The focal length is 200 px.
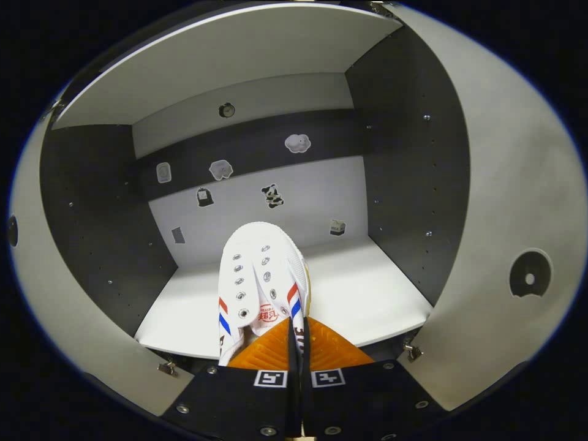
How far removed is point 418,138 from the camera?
17.4 cm

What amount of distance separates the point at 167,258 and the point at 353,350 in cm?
47.3

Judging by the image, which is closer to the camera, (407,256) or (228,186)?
(407,256)

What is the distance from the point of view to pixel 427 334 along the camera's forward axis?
0.172 meters

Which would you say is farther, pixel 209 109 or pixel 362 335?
pixel 209 109

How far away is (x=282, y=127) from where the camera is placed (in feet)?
1.105

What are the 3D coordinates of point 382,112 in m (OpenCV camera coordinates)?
(0.129, -0.181, 0.225)

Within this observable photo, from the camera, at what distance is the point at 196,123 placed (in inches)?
12.43

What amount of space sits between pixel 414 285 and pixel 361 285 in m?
0.089

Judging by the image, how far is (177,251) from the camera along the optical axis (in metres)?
0.422

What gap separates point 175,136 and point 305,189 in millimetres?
310

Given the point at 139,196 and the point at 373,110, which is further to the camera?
the point at 139,196

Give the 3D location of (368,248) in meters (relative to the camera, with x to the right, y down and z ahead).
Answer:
(0.157, 0.066, 0.387)

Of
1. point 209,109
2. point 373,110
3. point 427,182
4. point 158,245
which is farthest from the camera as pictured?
point 158,245

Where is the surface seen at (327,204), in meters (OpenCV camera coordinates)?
(0.070, -0.037, 0.406)

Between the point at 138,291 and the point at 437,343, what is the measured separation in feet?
1.649

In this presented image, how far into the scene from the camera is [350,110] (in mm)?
324

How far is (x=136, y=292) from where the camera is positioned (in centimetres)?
26.2

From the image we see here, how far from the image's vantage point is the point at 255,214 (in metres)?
0.404

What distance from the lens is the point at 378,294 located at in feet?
0.849

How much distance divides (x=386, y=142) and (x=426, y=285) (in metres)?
0.244

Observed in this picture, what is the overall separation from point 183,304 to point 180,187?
27.3 centimetres

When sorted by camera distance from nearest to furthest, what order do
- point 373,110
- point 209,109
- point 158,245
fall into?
point 373,110
point 209,109
point 158,245
